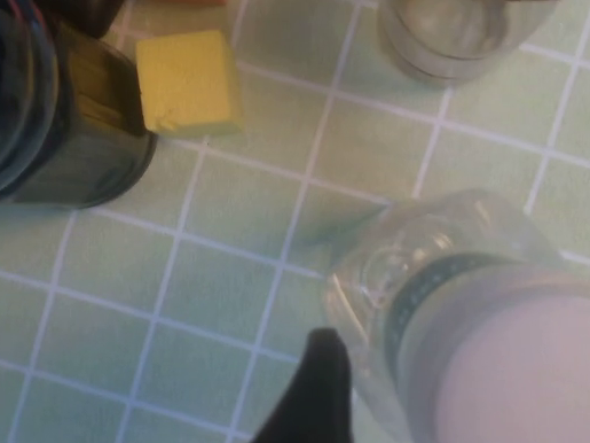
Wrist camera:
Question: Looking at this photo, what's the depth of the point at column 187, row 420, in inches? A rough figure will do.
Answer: 12 in

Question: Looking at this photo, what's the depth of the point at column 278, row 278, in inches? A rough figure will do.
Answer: 12 in

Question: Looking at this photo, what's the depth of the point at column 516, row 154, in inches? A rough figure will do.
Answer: 12 in

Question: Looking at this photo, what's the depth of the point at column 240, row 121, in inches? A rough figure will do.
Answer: 12 in

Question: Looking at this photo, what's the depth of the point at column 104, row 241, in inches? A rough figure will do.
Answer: 12 in

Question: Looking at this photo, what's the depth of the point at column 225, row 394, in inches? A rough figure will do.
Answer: 12 in

